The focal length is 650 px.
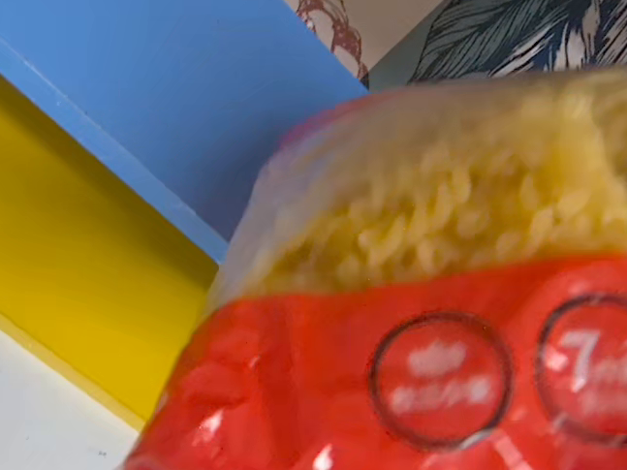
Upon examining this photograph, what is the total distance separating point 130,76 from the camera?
0.27 m

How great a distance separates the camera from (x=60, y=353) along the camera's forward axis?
33.1 cm

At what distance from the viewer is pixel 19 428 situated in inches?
11.98

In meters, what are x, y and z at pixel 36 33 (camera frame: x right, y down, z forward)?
(-0.106, -0.072, 0.239)

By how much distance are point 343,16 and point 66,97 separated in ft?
1.29

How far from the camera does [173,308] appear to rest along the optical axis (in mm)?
403

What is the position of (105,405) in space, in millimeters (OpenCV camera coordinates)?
(-117, 89, 346)

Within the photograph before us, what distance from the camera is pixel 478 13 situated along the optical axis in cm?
59.5

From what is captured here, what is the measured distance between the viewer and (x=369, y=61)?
619 mm

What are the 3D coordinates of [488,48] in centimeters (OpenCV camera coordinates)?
(14.7, -15.1, 61.7)

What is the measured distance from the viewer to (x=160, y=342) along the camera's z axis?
1.258 feet

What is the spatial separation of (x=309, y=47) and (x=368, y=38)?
0.708ft

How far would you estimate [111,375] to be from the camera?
1.138 feet

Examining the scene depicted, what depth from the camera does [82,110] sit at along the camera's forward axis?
238 mm
